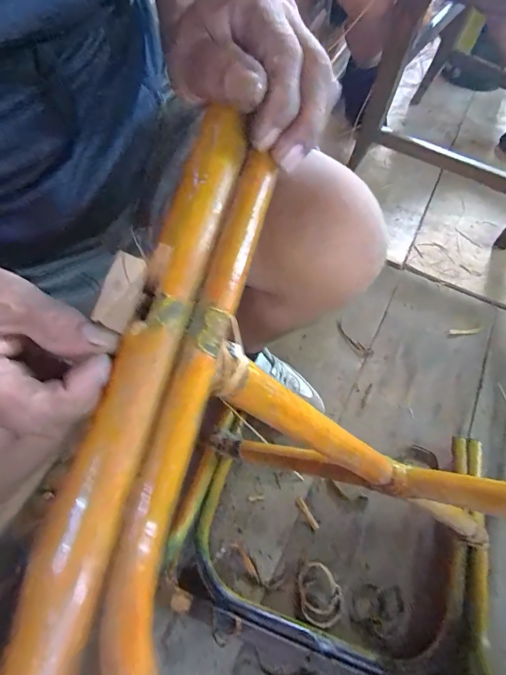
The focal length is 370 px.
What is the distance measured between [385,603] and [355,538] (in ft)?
0.305

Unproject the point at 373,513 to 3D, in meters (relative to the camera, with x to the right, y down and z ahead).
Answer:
(0.197, 0.289, 0.611)

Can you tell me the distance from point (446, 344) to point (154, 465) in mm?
745

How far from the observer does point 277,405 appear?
0.238 metres

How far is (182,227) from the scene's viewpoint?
0.182m

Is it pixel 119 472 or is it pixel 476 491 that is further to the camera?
pixel 476 491

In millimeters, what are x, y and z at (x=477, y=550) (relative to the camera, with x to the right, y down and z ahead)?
(334, 317, 554)

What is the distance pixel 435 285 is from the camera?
2.734 feet

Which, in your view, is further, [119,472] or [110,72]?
[110,72]

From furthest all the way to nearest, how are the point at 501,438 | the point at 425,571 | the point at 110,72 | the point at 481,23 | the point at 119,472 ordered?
the point at 481,23
the point at 501,438
the point at 425,571
the point at 110,72
the point at 119,472

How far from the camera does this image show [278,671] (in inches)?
20.19

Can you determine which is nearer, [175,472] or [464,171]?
[175,472]

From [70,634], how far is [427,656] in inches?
22.26

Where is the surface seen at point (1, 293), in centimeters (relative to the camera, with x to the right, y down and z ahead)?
(-11.4, -2.0, 16.9)

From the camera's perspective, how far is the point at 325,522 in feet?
1.982

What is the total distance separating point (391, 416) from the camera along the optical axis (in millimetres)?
701

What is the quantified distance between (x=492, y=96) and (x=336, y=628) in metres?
1.544

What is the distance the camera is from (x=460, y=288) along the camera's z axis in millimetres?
837

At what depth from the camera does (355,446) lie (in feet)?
1.024

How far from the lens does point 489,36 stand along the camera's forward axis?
1015 mm

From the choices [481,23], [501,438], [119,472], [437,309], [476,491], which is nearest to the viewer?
[119,472]

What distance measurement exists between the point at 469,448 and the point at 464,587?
0.662ft

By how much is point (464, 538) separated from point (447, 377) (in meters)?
0.300
